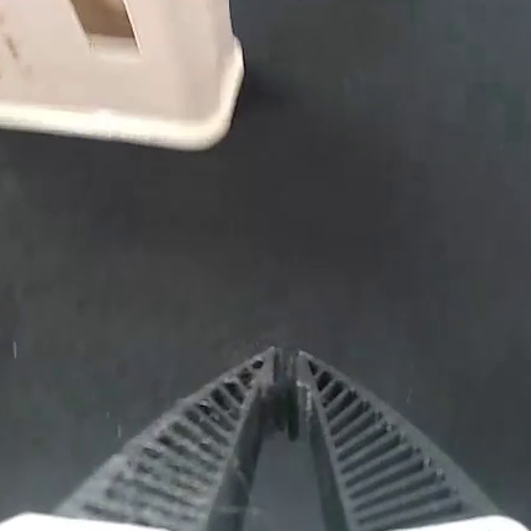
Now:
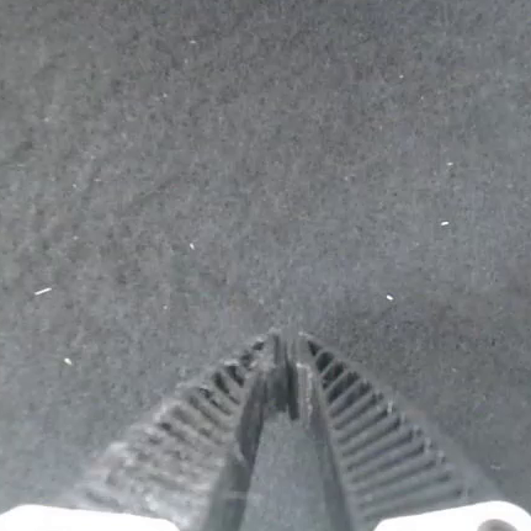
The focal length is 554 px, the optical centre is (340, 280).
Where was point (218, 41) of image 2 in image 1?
[291, 252]
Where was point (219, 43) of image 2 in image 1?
[292, 253]
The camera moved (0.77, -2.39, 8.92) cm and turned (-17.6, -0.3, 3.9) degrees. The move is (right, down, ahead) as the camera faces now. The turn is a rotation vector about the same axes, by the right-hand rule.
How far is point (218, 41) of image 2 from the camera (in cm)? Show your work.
In image 1: (291, 252)
Lens distortion: small
Corrected for the turn = (291, 252) rotated by (17.6, 0.3, -3.9) degrees = (283, 77)
Disparity in x = 283 - 218 = 65 px
Pixels from centre = 283 - 340 = -57 px
Depth = (focal length * move right - pixels from centre * move ahead) / disparity = (554 * 0.77 - (-57) * 8.92) / 65 = (426.58 - (-508.44)) / 65 = 935.02 / 65 = 14.4 cm
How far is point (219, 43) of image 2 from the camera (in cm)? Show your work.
In image 1: (292, 253)
Lens distortion: small
Corrected for the turn = (292, 253) rotated by (17.6, 0.3, -3.9) degrees = (284, 78)
Disparity in x = 284 - 219 = 65 px
Pixels from centre = 284 - 340 = -56 px
Depth = (focal length * move right - pixels from centre * move ahead) / disparity = (554 * 0.77 - (-56) * 8.92) / 65 = (426.58 - (-499.52)) / 65 = 926.1 / 65 = 14.2 cm
